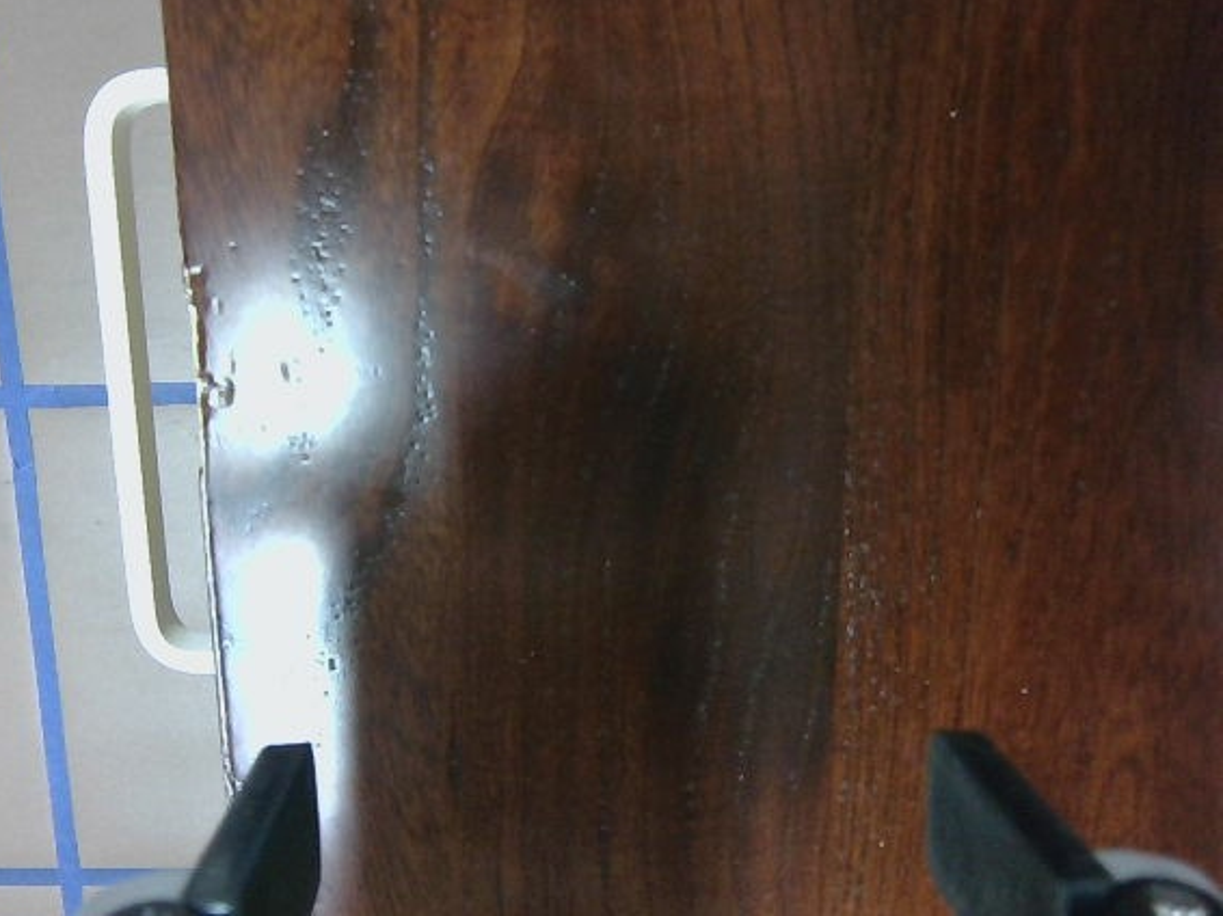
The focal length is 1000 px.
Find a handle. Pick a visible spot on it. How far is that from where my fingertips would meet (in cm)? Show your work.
Where the fingertips would meet: at (615, 760), depth ~ 16.0 cm
Handle: at (182, 647), depth ~ 28.9 cm
Ahead = object depth - fingertip depth = 28.9 - 16.0 = 12.9 cm
Right of the fingertips ~ -11.5 cm
Down from the fingertips ~ 1.3 cm
Distance = sqrt(ahead**2 + right**2 + down**2) = sqrt(12.9**2 + (-11.5)**2 + 1.3**2) = 17.3 cm
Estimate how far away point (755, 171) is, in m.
0.217
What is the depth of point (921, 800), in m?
0.246
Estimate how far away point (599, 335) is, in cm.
22.4
